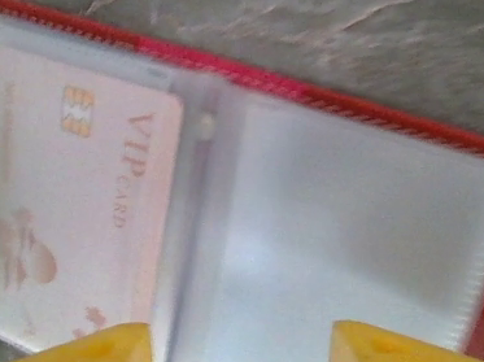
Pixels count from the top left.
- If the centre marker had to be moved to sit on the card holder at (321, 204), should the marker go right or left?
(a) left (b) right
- b
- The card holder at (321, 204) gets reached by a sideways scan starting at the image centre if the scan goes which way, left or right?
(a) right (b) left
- a
